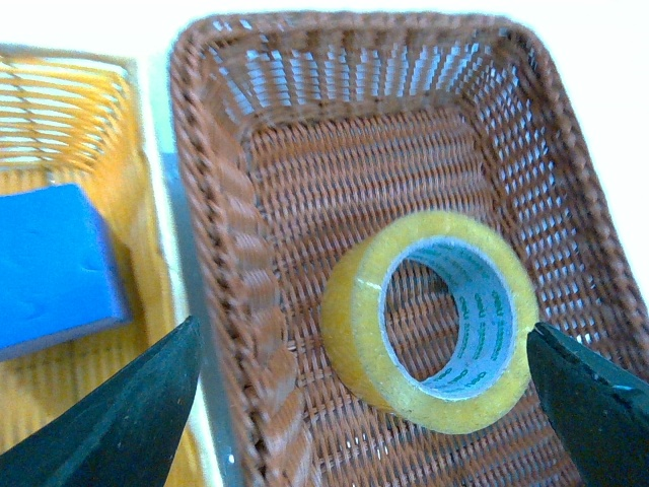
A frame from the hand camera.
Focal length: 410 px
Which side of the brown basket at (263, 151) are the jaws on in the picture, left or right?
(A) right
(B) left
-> A
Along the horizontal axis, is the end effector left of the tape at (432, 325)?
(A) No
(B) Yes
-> B
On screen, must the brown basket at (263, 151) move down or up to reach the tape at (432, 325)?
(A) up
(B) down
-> B
